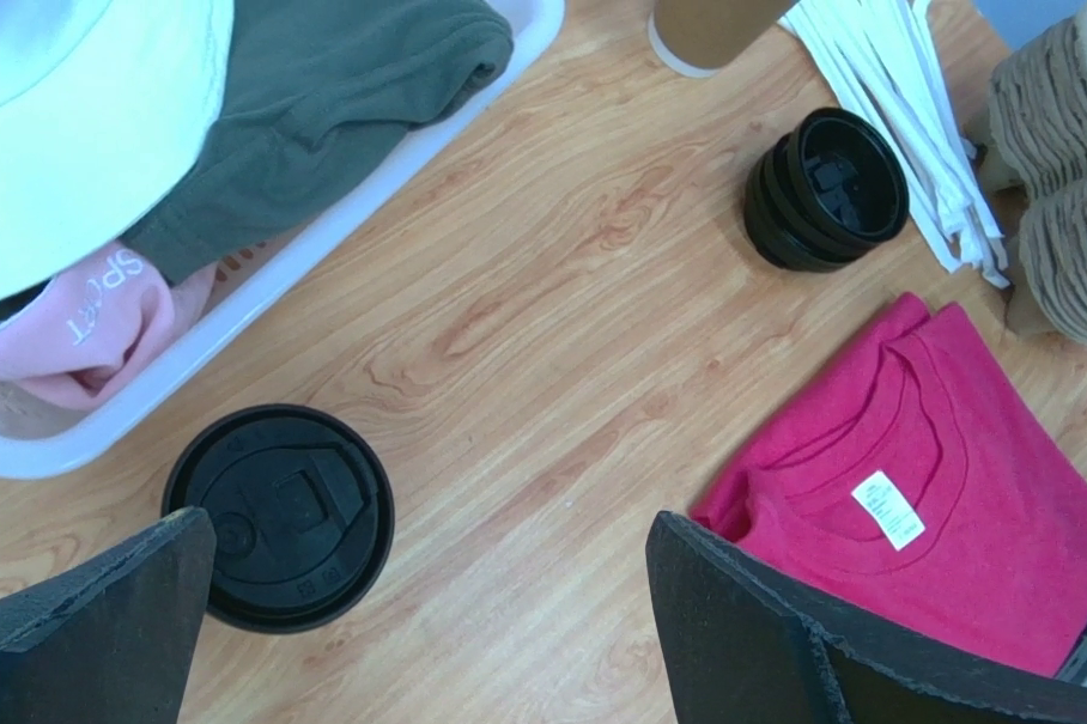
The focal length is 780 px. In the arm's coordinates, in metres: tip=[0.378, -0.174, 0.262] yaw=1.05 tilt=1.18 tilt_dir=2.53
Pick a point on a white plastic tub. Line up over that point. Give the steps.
White plastic tub: pixel (16, 438)
Going straight down, the gripper lands at: (345, 604)
Gap right in the image ~ -0.120 m
Gap up in the image ~ 0.052 m
Image right, in the arm's axes = (cos(yaw), sin(yaw)) = (cos(1.05), sin(1.05)) = (0.498, 0.867)
Image up, in the arm's axes = (-sin(yaw), cos(yaw)) = (-0.867, 0.498)
Move = gap right * image right + gap up * image up = -0.120 * (0.498, 0.867) + 0.052 * (-0.867, 0.498) = (-0.105, -0.078) m
New position = tip + move = (0.378, -0.174) + (-0.105, -0.078) = (0.273, -0.252) m
Length of the move = sqrt((-0.105)**2 + (-0.078)**2) = 0.131 m
Lined up to begin with (within 0.02 m)? 0.131 >= 0.02, so no
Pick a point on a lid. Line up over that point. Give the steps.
Lid: pixel (275, 470)
Going straight down, the gripper lands at: (345, 604)
Gap right in the image ~ -0.030 m
Gap up in the image ~ 0.048 m
Image right, in the arm's axes = (cos(yaw), sin(yaw)) = (cos(1.05), sin(1.05)) = (0.498, 0.867)
Image up, in the arm's axes = (-sin(yaw), cos(yaw)) = (-0.867, 0.498)
Move = gap right * image right + gap up * image up = -0.030 * (0.498, 0.867) + 0.048 * (-0.867, 0.498) = (-0.057, -0.002) m
New position = tip + move = (0.378, -0.174) + (-0.057, -0.002) = (0.321, -0.176) m
Length of the move = sqrt((-0.057)**2 + (-0.002)**2) = 0.057 m
Lined up to begin with (within 0.02 m)? 0.057 >= 0.02, so no
